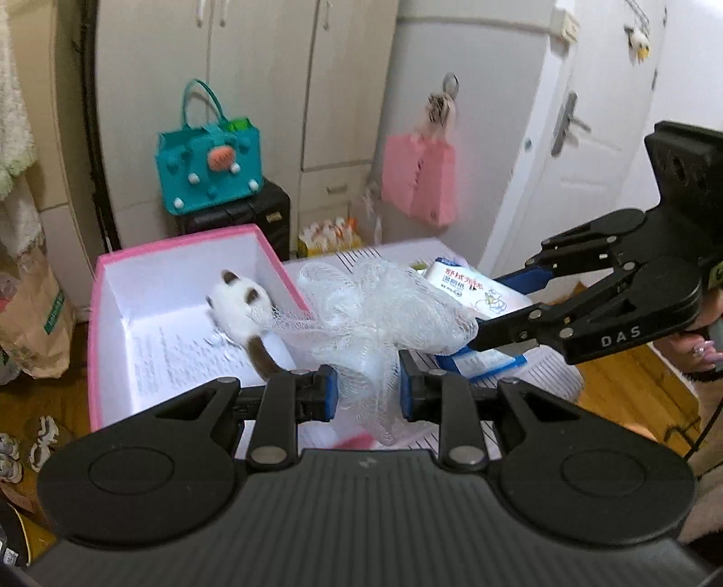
<question>From this vantage point, how far off is the pink box at (x=181, y=253) (centimetres)? If something is missing from the image, reply "can't see it".</question>
<answer>about 34.5 centimetres</answer>
<question>I want to know how far the teal bag is from the camera. Measure in centimetres. If something is missing from the image, reply "can't see it".</question>
<answer>about 78.5 centimetres</answer>
